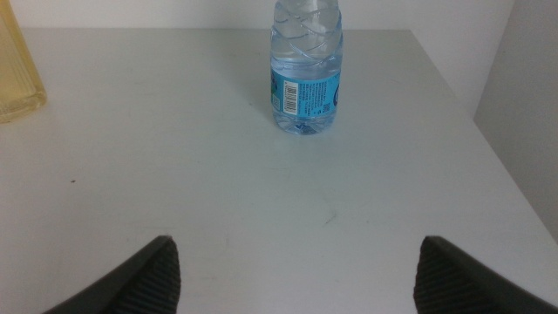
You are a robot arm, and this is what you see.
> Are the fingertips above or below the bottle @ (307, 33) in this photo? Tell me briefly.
In the photo, the fingertips are below the bottle @ (307, 33).
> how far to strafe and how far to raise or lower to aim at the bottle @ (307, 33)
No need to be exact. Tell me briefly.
I'd say 2 cm right and 5 cm up.
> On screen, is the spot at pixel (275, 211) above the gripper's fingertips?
Yes.
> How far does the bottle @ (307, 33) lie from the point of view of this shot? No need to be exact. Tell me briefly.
Its depth is about 32 cm.
